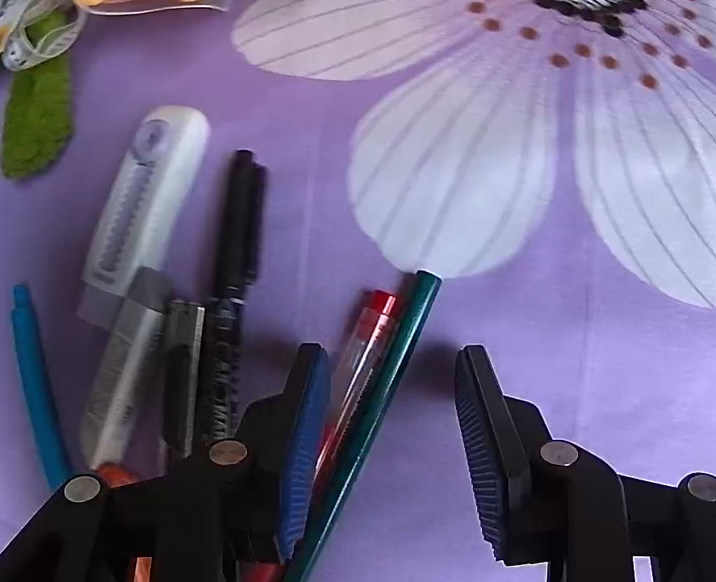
Q: I'd like to know the distance between the point at (224, 515) and the point at (236, 127). Report lengths in cm.
A: Around 12.8 cm
Q: Using depth, how far is the point at (618, 125) from the point at (107, 397)? Report lengths in cm.
A: Around 17.6 cm
Q: Can you estimate how far the point at (195, 124) is from the point at (175, 43)? Report lengths in cm.
A: Around 5.7 cm
Q: Depth estimate for the point at (236, 127), please. Report lengths in cm.
A: Around 16.0 cm
